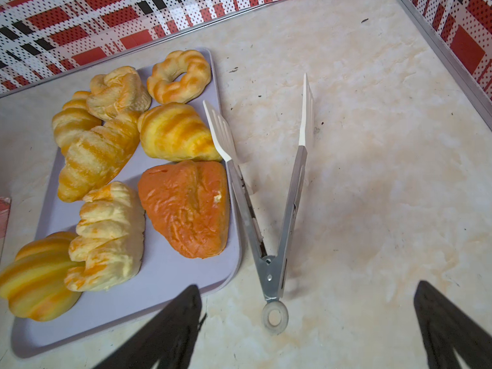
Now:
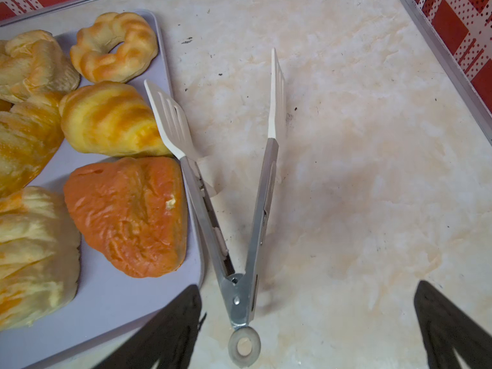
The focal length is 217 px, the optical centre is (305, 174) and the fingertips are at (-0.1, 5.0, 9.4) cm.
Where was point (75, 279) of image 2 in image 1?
[140, 258]
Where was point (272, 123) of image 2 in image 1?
[302, 133]
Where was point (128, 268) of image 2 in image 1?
[183, 248]
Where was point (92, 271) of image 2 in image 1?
[152, 253]
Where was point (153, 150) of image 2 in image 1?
[205, 155]
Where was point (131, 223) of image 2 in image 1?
[188, 212]
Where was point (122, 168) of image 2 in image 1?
[183, 168]
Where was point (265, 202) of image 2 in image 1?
[294, 198]
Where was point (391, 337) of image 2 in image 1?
[408, 328]
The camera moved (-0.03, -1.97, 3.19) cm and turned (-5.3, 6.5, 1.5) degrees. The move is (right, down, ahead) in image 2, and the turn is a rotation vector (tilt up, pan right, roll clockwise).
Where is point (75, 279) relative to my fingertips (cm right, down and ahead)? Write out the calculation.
In image 1: (140, 258)
Lens distortion: small
Corrected for the turn = (140, 258) rotated by (5.3, -6.5, -1.5) degrees = (106, 247)
Shift in y = 247 - 279 = -32 px
Pixels from centre = 247 - 174 = 73 px
Depth = (focal length * move down - pixels from centre * move ahead) / shift = (217 * (-1.97) - 73 * 3.19) / (-32) = (-427.49 - 232.87) / (-32) = -660.36 / (-32) = 20.6 cm
Right of the camera ~ -21.9 cm
Down from the camera ~ 9.4 cm
Offset = (right, down, depth) - fingertips = (-21.9, 9.4, 20.6) - (-0.1, 5.0, 9.4) = (-21.8, 4.4, 11.2) cm
Is that point where the fingertips would close? no
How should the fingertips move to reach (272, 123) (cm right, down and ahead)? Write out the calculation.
In image 1: (302, 133)
Lens distortion: small
Corrected for the turn = (302, 133) rotated by (5.3, -6.5, -1.5) degrees = (275, 112)
Shift in y = 112 - 123 = -11 px
Pixels from centre = 112 - 174 = -62 px
Depth = (focal length * move down - pixels from centre * move ahead) / shift = (217 * (-1.97) - (-62) * 3.19) / (-11) = (-427.49 - (-197.78)) / (-11) = -229.71 / (-11) = 20.9 cm
Right of the camera ~ -3.2 cm
Down from the camera ~ -4.6 cm
Offset = (right, down, depth) - fingertips = (-3.2, -4.6, 20.9) - (-0.1, 5.0, 9.4) = (-3.1, -9.6, 11.5) cm
Is that point where the fingertips would close? no
